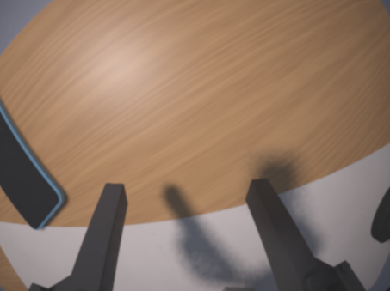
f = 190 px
Is the phone at x=14, y=163 positioned less than 40 cm from the arm's fingertips?
A) No
B) Yes

B) Yes

